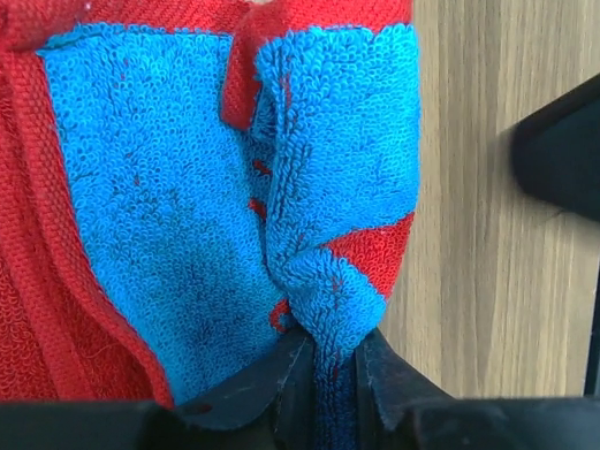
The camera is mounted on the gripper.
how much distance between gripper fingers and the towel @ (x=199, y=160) Approx. 6.7 centimetres
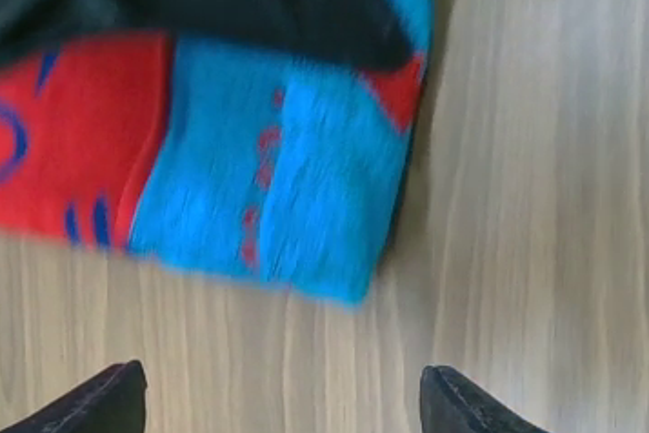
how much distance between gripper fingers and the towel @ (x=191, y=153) Approx. 12.9 centimetres
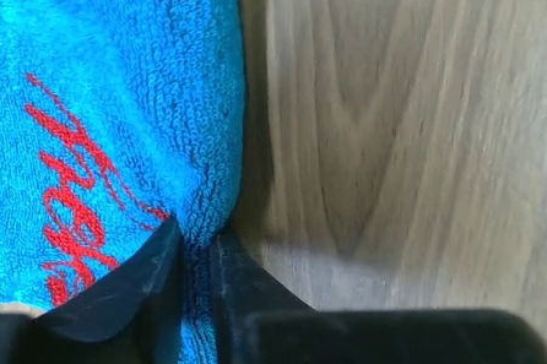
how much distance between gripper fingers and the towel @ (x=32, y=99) Approx. 6.7 centimetres
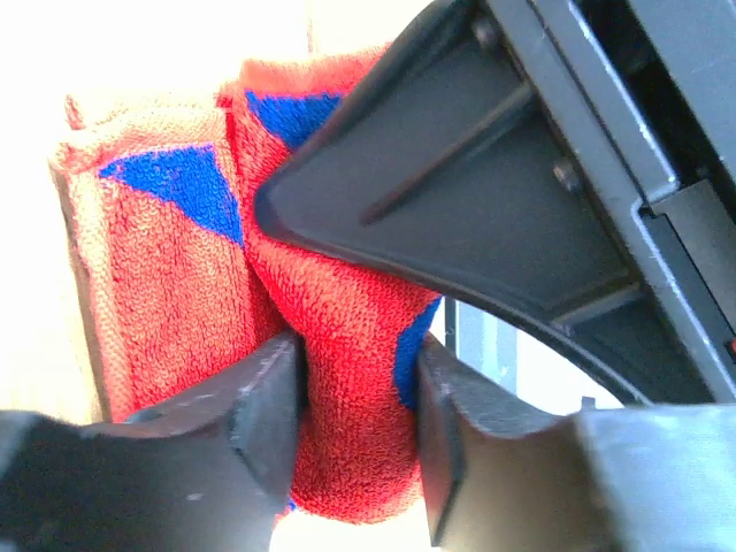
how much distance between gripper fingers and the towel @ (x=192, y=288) Approx. 5.6 centimetres
